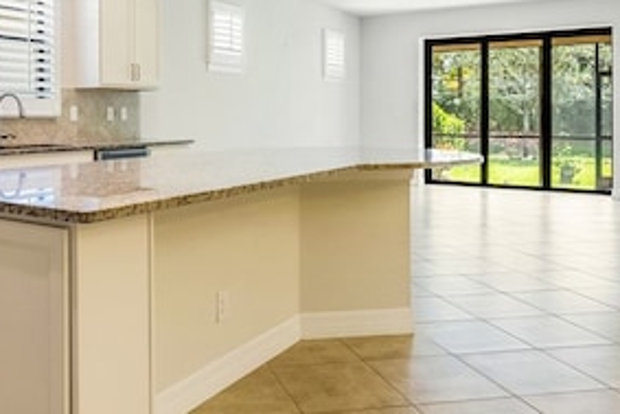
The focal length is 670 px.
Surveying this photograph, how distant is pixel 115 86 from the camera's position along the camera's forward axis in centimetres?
507

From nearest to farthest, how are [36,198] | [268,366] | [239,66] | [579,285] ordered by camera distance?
[36,198] → [268,366] → [579,285] → [239,66]

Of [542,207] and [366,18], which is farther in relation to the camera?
[366,18]

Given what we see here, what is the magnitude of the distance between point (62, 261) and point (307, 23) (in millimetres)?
7584

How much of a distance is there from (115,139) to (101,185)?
3.53 meters

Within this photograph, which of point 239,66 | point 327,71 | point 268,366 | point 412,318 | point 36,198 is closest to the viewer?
point 36,198

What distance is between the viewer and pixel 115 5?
16.2 feet

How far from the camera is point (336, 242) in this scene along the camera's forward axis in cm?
348

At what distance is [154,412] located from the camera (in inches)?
87.4

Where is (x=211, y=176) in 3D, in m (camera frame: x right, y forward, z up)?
(-0.36, 2.34, 0.11)

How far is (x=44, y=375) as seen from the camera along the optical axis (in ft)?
5.75

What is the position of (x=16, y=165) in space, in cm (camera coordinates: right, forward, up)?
(-183, 390, 25)

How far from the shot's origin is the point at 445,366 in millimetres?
3241

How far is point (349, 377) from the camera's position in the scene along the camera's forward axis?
304 centimetres

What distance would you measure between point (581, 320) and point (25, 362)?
10.3ft

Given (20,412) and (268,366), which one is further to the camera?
(268,366)

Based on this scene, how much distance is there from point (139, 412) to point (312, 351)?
1431 mm

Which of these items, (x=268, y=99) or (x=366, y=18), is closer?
(x=268, y=99)

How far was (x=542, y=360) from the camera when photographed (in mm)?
3390

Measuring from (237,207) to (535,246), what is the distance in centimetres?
390

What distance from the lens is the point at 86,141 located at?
5.13m

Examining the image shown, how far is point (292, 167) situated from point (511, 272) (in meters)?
2.85

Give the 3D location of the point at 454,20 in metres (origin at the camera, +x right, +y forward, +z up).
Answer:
(2.03, 9.85, 2.72)
